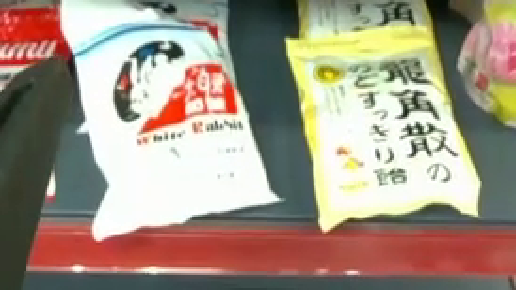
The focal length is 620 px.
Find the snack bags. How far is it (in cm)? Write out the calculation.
Position in the image: (174, 98)
Edges: (83, 117), (237, 86)
Span in the image = √((237 - 83)² + (117 - 86)²) = 157 px
True span ≈ 11.5 cm
Depth = focal length × true span / span in the image = 620 × 11.5 / 157 = 45.4 cm
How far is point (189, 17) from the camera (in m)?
0.534
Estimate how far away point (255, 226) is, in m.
0.430
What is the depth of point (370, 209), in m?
0.426
